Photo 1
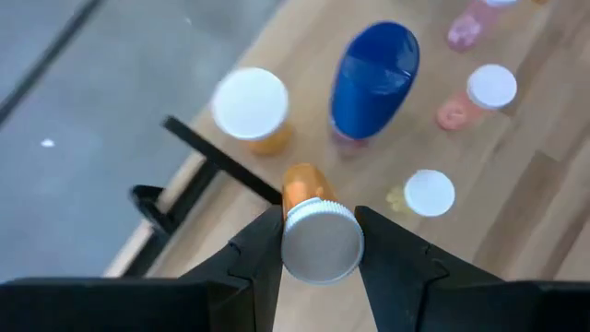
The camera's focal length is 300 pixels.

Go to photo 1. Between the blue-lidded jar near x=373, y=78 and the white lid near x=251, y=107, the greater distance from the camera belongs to the white lid.
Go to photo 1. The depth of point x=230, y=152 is 246 mm.
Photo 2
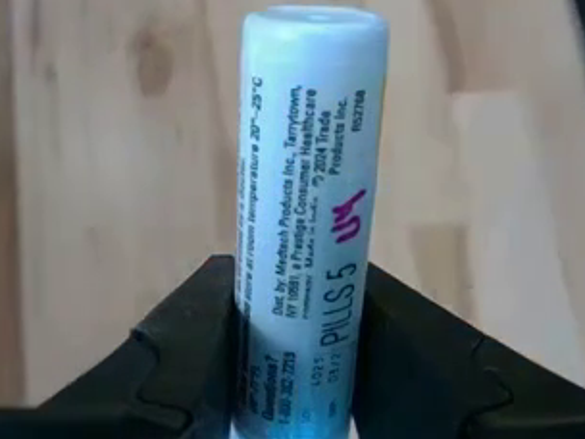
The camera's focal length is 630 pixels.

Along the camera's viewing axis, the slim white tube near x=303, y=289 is 83 mm out.
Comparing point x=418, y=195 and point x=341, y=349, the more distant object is point x=418, y=195.
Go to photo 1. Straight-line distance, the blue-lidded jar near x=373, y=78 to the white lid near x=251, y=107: 74 mm.
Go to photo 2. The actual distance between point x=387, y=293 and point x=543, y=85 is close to 311 mm.
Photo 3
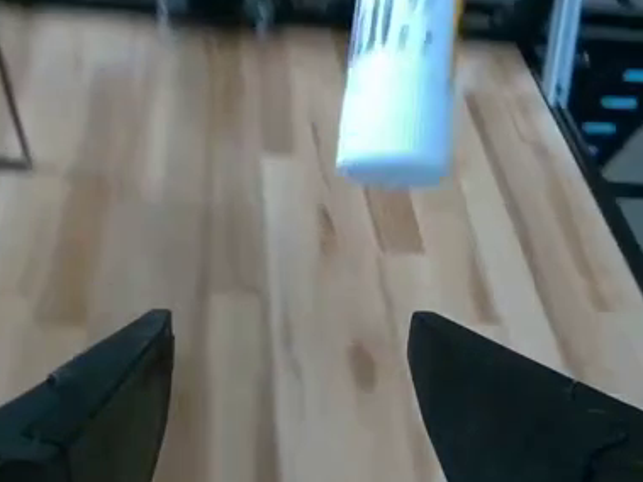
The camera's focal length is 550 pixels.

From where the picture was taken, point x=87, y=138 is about 468 mm away.
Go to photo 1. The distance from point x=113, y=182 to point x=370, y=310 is 1272 mm.
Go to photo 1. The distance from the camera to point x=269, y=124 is 179 mm.
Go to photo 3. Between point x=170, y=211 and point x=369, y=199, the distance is 173 mm.
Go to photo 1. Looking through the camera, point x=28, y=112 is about 1355 mm away.
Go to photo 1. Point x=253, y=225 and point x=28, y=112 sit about 1782 mm from each other.
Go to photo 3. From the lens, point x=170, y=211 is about 442 mm away.
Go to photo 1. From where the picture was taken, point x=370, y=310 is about 357 mm away.
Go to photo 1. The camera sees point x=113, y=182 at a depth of 1274 mm.
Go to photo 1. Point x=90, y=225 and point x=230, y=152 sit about 1327 mm from each other.
